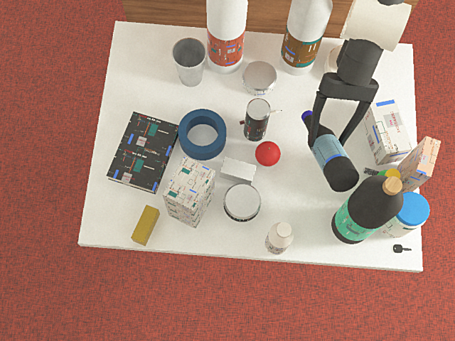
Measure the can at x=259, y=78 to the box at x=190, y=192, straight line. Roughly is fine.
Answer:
0.4 m
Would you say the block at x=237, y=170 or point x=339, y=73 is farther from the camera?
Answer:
the block at x=237, y=170
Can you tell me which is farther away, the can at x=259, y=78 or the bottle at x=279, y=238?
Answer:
the can
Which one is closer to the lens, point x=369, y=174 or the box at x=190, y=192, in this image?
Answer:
the box at x=190, y=192
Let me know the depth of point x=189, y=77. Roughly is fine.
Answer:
1.3 m
